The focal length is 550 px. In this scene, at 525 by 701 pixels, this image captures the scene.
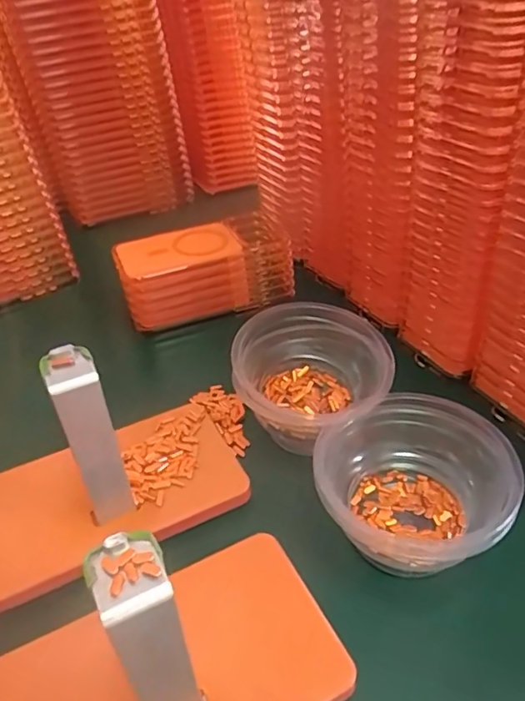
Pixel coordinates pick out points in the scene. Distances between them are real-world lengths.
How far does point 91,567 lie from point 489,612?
33.3cm

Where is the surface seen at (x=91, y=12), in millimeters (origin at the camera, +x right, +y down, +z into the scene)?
(-188, -370, 608)

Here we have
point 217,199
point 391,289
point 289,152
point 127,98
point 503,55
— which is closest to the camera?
point 391,289

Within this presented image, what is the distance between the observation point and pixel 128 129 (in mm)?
673

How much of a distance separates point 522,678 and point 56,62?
751mm

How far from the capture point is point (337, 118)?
44.7 centimetres

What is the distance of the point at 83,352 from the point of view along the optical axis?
30.3 cm

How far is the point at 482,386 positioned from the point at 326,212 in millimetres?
218

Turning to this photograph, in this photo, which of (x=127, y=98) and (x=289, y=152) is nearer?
(x=289, y=152)

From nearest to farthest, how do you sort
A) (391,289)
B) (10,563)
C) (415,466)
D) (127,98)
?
(10,563), (415,466), (391,289), (127,98)

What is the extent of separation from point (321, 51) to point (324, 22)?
2.0 cm

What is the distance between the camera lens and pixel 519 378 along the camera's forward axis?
39.0cm

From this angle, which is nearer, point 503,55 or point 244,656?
point 244,656

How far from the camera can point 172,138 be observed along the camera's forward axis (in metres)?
0.696

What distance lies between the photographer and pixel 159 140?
26.74 inches

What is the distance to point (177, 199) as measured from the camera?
0.737 meters

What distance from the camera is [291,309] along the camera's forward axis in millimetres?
420

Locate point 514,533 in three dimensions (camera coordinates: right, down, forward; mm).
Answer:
(179, 130, 393)

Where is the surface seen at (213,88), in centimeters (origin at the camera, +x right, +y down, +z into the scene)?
(-6.3, -34.0, 71.8)

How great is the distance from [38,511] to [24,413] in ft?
0.986

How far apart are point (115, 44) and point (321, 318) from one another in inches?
16.99

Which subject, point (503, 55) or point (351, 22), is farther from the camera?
point (503, 55)

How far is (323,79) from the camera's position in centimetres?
45.1
